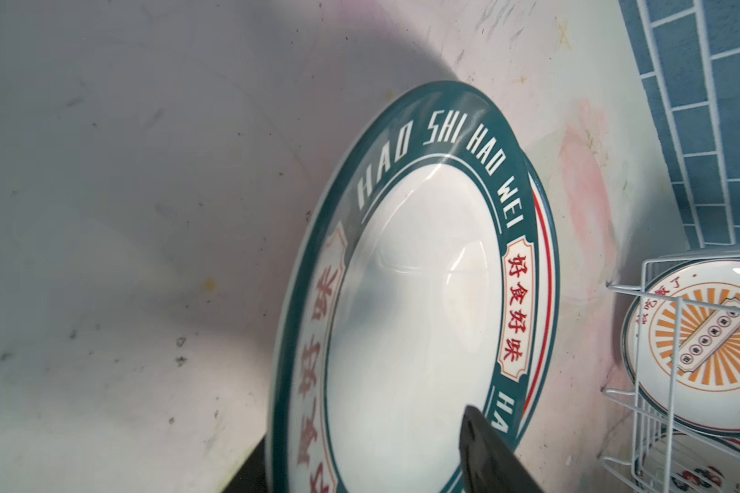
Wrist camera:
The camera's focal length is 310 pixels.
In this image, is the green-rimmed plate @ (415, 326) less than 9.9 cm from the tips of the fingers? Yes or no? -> Yes.
